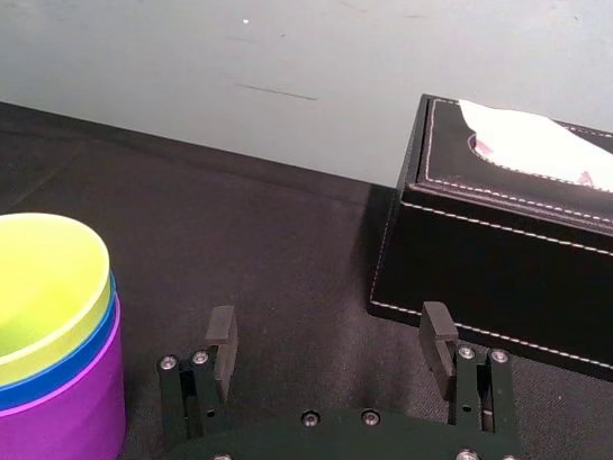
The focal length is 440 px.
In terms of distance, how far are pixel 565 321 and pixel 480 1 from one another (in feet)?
1.346

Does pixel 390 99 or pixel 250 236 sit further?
pixel 390 99

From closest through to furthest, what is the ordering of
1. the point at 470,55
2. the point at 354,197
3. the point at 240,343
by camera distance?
the point at 240,343
the point at 354,197
the point at 470,55

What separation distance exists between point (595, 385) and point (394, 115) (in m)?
0.434

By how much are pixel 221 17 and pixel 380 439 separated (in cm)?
59.6

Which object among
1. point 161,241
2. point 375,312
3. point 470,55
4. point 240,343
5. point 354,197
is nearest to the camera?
point 240,343

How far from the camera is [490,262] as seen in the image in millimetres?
225

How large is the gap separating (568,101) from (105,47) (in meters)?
0.647

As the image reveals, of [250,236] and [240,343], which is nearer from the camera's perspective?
[240,343]

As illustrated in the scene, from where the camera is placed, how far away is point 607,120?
54.2cm

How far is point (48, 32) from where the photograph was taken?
2.191 feet

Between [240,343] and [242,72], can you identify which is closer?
[240,343]

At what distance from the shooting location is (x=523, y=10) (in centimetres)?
49.4

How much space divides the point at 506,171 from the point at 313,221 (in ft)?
0.481

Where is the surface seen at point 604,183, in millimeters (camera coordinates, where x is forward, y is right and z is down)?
(235, 158, -25)

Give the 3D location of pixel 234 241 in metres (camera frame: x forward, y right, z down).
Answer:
(0.311, -0.050, 0.008)

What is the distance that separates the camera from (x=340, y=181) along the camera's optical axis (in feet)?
1.261

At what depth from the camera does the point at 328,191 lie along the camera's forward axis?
0.370 metres

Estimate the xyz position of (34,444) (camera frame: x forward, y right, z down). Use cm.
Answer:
(13.9, -8.7, 6.8)

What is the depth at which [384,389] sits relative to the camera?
9.23 inches

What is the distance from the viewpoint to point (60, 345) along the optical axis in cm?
12.0

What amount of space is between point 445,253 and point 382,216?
12.6cm

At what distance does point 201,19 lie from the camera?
0.596 metres
